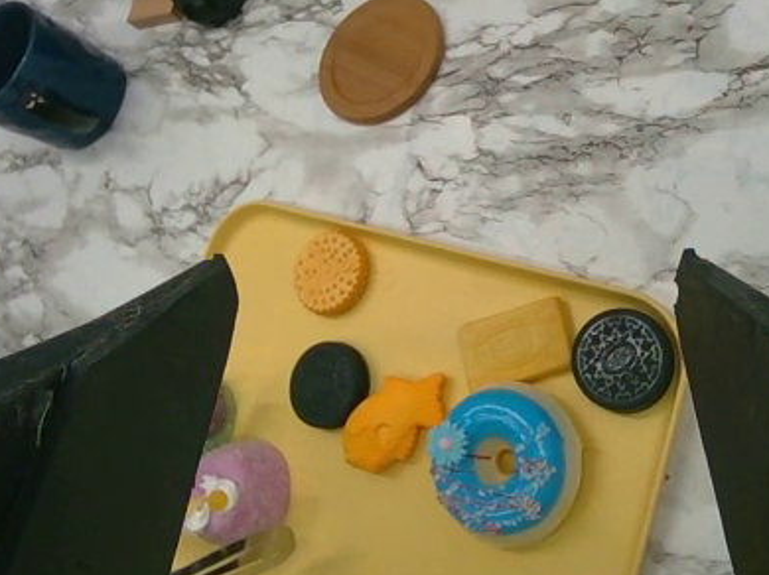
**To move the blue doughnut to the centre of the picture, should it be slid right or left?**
left

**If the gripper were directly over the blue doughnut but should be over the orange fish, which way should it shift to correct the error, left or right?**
left

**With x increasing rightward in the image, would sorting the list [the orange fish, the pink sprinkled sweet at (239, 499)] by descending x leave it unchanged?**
yes

